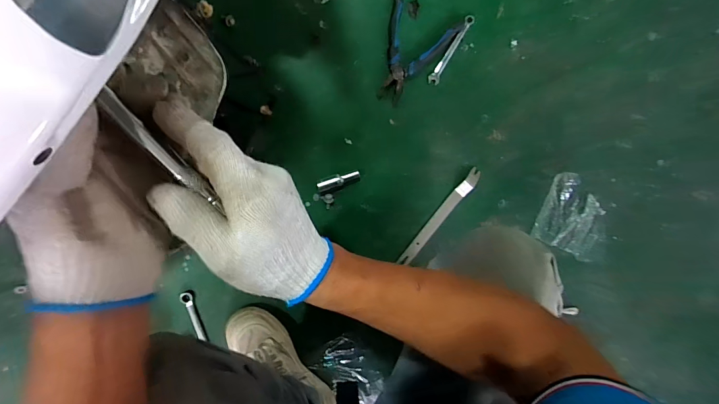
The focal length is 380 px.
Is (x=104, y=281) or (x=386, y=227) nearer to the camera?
(x=104, y=281)

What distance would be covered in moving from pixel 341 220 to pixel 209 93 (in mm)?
359

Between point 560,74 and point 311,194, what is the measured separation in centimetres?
51.2

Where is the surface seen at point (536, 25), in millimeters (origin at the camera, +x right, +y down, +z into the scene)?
(342, -339, 724)

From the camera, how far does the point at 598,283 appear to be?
2.379 feet

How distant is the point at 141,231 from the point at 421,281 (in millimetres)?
204

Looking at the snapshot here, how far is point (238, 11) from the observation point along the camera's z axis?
2.104ft

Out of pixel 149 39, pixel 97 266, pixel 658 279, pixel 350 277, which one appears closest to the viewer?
pixel 97 266

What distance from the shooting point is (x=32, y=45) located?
16.0cm

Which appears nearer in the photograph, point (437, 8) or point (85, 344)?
point (85, 344)

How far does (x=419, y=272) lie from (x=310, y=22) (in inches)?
20.71

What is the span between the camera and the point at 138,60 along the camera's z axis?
0.399m

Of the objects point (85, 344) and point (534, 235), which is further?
point (534, 235)

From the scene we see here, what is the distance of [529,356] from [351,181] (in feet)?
1.523

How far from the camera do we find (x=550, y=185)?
0.712 meters

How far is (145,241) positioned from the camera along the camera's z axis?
0.248 m

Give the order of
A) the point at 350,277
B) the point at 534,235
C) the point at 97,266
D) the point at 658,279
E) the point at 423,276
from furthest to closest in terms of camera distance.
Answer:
the point at 658,279 > the point at 534,235 > the point at 423,276 > the point at 350,277 > the point at 97,266

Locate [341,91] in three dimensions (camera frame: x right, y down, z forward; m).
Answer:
(-0.033, -0.200, 0.679)

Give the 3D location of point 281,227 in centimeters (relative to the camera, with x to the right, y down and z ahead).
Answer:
(-5.2, 1.7, 24.9)

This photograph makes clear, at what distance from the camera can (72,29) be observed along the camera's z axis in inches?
7.30

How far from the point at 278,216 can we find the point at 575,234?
0.666 metres

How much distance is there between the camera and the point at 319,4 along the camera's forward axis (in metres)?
0.657

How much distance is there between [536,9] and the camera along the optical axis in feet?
2.385
